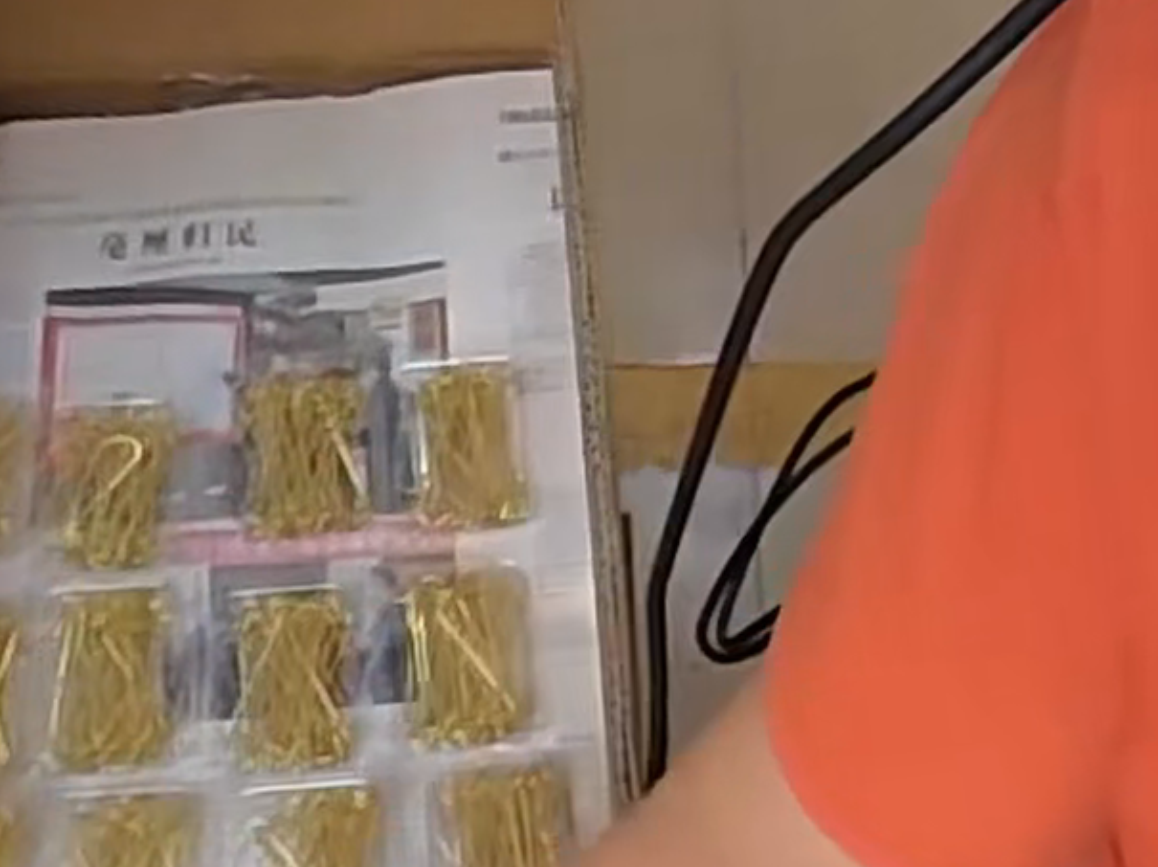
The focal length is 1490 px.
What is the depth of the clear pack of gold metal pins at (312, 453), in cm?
64.2
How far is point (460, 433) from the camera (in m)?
0.64
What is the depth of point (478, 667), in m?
0.60
